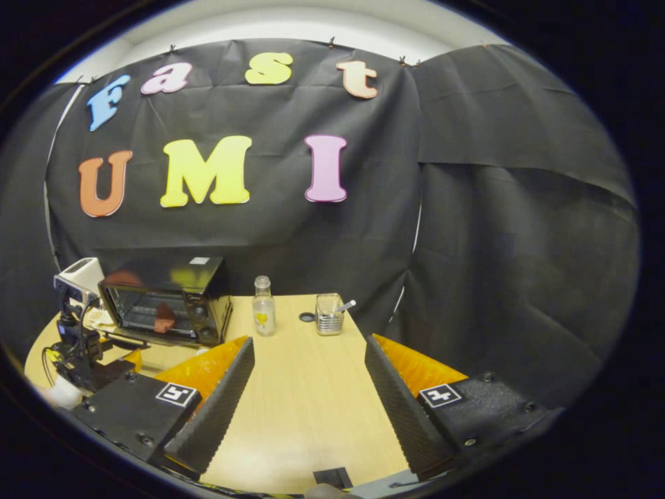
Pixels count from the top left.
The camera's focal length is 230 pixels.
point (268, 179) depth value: 74.2 cm
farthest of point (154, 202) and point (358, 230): Point (358, 230)
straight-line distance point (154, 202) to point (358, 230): 80.4 cm
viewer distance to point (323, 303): 61.4 cm
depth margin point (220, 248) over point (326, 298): 11.0 cm
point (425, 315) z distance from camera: 85.3 cm
